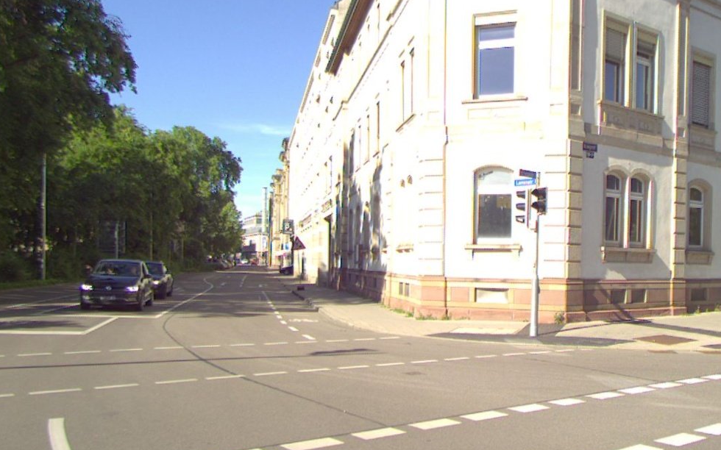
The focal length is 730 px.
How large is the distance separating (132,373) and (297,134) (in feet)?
225

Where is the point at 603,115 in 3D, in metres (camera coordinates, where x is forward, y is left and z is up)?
(18.48, -6.25, 2.73)

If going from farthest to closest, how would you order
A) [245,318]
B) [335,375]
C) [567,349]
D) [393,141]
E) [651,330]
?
[393,141]
[245,318]
[651,330]
[567,349]
[335,375]

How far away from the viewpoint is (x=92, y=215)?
4553cm

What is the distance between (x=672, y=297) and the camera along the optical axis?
2009 centimetres

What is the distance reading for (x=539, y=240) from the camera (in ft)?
51.8

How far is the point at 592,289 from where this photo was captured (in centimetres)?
1809

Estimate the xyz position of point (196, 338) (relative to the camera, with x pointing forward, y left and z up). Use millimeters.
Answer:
(14361, 3142, -2126)

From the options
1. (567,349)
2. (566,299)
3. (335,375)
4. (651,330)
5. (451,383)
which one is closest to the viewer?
(451,383)

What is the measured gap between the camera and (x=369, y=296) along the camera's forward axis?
28891 mm

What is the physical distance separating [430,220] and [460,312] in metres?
2.43

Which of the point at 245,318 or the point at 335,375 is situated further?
the point at 245,318

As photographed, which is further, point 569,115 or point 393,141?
point 393,141

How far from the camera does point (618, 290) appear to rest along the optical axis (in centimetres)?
1892

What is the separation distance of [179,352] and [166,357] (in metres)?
0.42

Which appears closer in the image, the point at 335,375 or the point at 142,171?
the point at 335,375

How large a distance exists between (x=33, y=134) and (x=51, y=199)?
24.5 m

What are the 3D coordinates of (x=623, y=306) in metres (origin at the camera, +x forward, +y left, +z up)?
(18.82, -6.99, -2.08)

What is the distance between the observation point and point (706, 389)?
875 cm

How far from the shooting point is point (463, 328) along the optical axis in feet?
55.1

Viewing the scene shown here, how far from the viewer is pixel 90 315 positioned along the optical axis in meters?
18.8

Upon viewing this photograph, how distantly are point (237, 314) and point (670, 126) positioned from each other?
13.3m

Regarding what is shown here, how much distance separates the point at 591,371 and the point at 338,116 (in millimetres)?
32322
